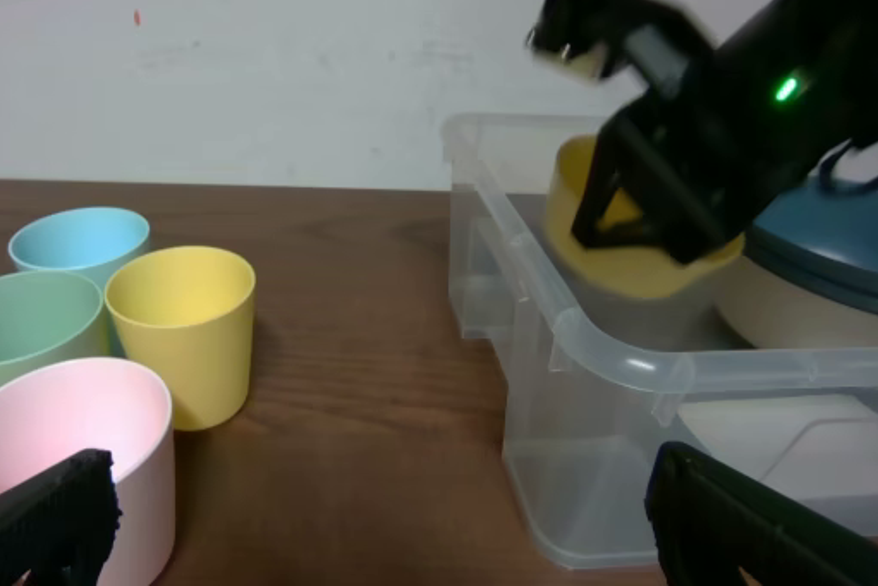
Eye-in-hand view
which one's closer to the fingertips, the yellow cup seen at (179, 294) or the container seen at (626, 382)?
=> The container
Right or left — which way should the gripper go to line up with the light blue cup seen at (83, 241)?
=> Left
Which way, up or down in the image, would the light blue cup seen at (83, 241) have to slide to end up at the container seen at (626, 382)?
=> Down
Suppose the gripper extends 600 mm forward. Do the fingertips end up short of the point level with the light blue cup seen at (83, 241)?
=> No
